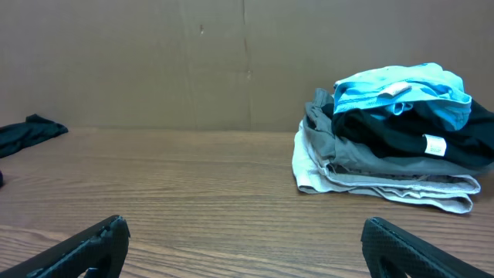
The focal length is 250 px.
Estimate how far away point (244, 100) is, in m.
0.64
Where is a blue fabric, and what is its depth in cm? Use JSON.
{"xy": [436, 96], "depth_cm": 35.3}
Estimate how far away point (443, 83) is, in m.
0.37
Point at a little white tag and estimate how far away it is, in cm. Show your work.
Pixel: (436, 142)
Endpoints: (427, 143), (446, 148)
Size in the image = sqrt((446 - 427)^2 + (148 - 143)^2) = 20 px
Actual size: about 2.8 cm
Depth = focal length * actual size / size in the image = 250 * 2.8 / 20 = 35.0 cm
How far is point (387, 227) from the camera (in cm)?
8.0
